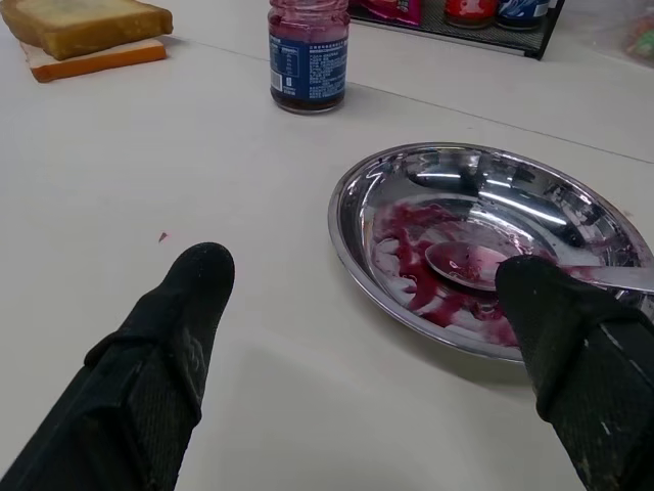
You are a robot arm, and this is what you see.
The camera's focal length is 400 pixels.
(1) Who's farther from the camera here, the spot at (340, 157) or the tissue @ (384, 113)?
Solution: not in this picture
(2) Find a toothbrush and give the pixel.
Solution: not in frame
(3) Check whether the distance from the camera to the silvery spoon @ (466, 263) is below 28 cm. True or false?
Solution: true
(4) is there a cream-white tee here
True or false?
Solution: false
